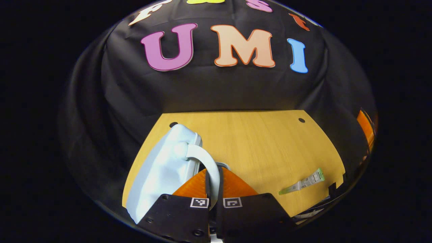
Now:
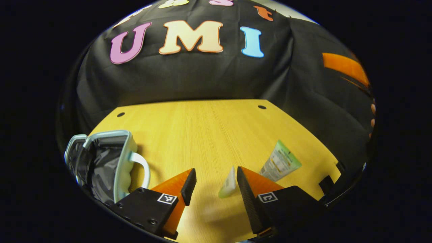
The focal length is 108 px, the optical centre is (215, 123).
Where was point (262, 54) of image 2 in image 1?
[306, 70]
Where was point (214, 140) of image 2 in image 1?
[275, 153]
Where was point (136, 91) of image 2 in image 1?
[188, 100]
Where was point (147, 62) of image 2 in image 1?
[201, 73]
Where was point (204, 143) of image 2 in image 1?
[270, 156]
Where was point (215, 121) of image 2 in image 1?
[271, 135]
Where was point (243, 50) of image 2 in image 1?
[291, 66]
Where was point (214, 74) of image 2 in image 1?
[266, 89]
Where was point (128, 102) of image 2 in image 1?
[175, 109]
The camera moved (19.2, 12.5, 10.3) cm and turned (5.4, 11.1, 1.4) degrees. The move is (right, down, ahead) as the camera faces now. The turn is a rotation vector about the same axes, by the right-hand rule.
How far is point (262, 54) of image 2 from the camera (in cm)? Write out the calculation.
In image 1: (306, 70)
Lens distortion: too large to triangulate
Depth by eye ≈ 50.6 cm
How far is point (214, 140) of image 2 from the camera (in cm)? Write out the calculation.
In image 1: (275, 153)
Lens distortion: too large to triangulate
Depth by eye ≈ 34.3 cm
